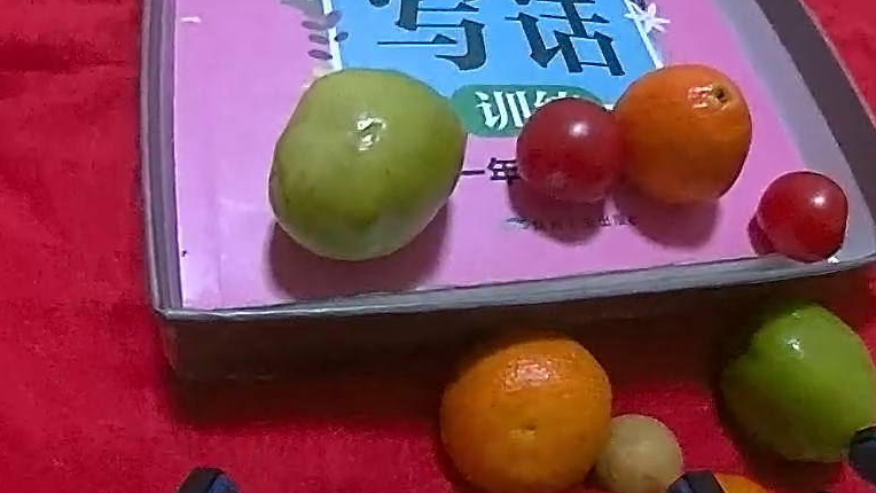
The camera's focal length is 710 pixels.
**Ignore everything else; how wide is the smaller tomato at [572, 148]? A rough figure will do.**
29 mm

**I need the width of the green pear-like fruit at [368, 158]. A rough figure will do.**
39 mm

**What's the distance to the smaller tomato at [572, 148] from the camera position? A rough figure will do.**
178 mm

